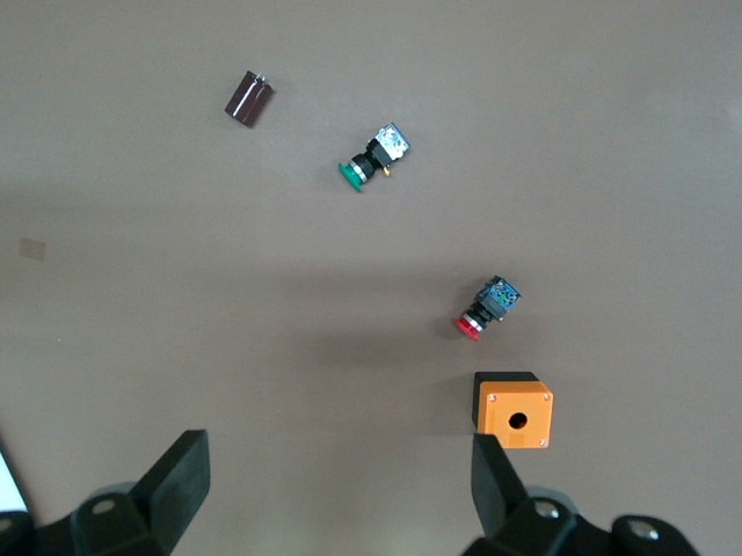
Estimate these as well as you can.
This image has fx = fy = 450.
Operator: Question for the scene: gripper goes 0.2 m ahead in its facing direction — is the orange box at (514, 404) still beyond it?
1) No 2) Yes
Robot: 2
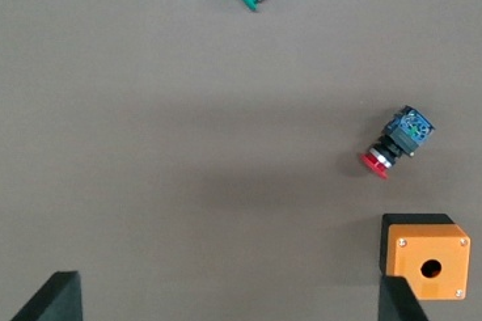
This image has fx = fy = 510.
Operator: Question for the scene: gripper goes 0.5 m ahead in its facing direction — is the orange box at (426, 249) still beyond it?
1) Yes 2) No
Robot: 2
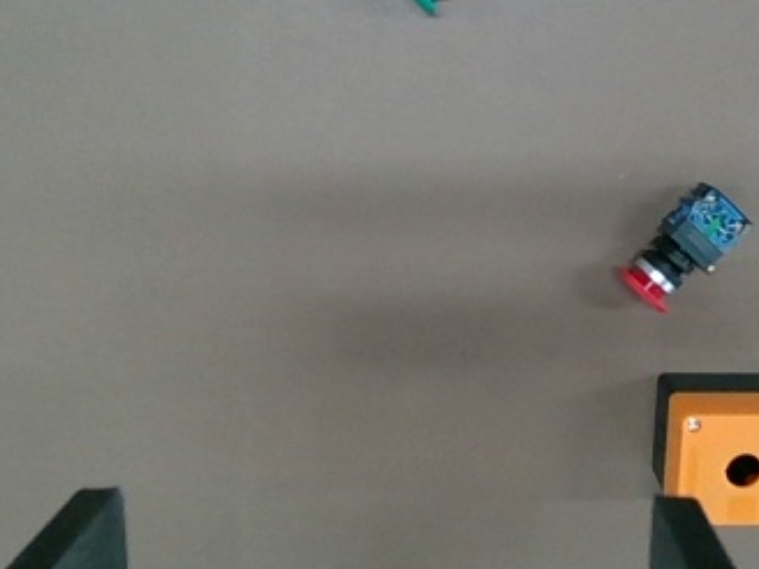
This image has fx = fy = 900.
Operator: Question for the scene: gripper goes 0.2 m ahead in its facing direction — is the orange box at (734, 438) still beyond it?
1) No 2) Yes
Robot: 2
